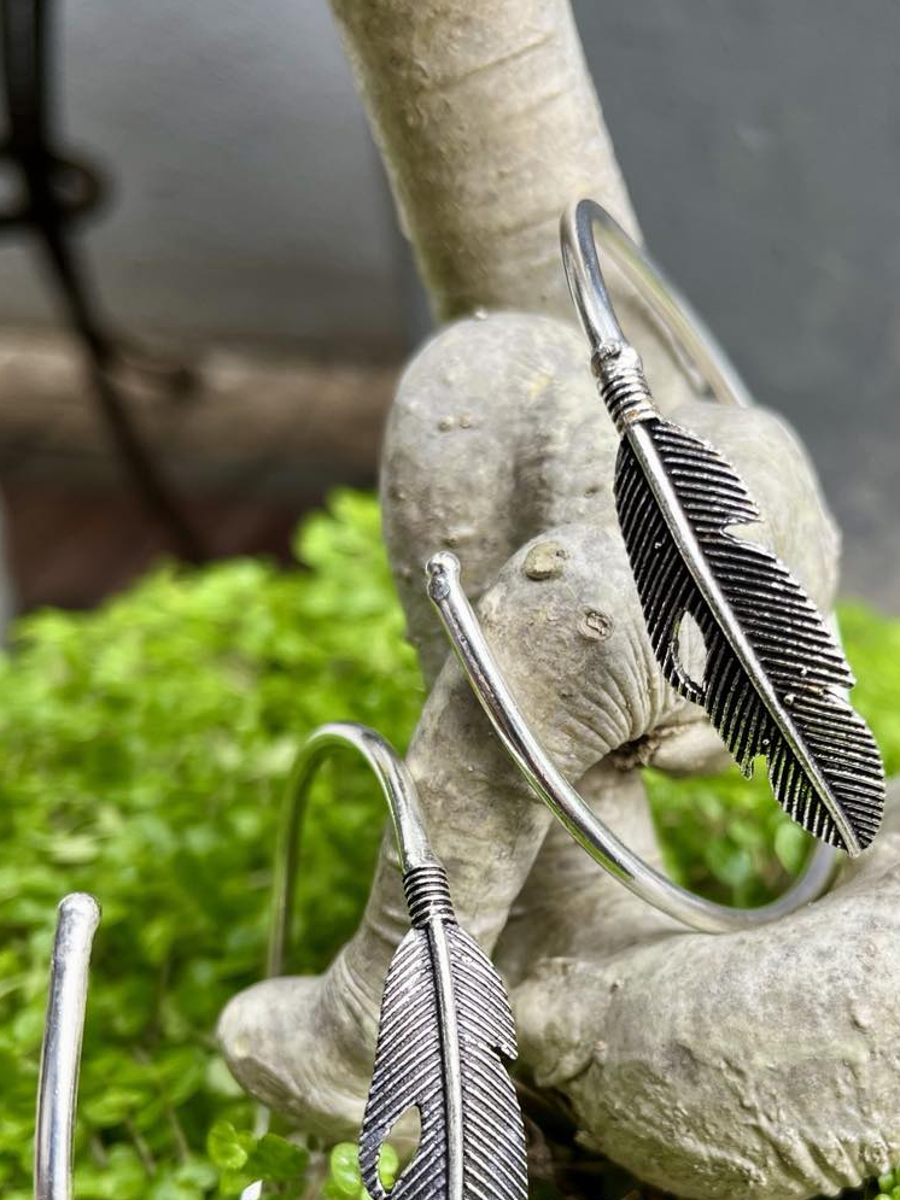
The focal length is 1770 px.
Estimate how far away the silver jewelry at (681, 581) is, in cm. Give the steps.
Opposite edges: (562, 223), (814, 902)
Real size ≈ 5.9 cm
Size in the image = √((814 − 562)² + (902 − 223)²) = 724 px
Depth = focal length × real size / size in the image = 1770 × 5.9 / 724 = 14.4 cm
